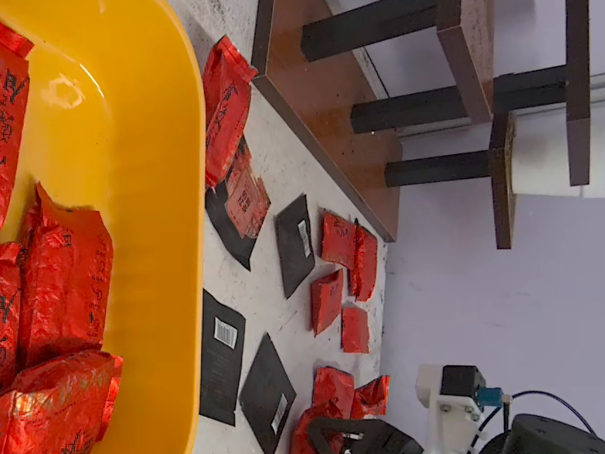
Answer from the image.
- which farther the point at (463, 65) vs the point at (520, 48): the point at (520, 48)
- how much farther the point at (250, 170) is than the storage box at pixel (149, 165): 18.6 centimeters
